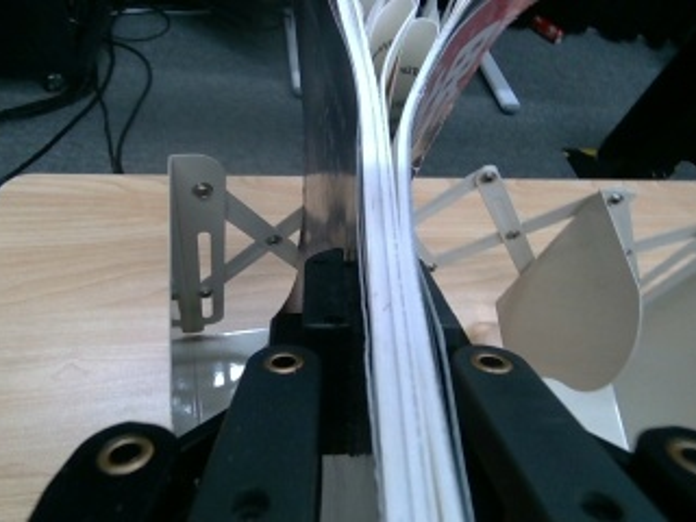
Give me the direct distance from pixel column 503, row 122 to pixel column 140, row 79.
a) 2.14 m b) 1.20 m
b
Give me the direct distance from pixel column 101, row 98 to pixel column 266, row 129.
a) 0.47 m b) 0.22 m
a
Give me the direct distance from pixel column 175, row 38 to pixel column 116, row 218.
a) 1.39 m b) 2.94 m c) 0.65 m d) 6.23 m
a
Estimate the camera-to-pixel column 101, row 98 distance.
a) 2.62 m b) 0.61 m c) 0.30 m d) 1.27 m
d
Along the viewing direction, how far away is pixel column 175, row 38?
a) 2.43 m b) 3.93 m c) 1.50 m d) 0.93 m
c
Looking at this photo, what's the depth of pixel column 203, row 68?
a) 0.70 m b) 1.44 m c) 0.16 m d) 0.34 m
b
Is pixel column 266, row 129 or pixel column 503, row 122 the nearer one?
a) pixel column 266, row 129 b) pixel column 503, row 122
a
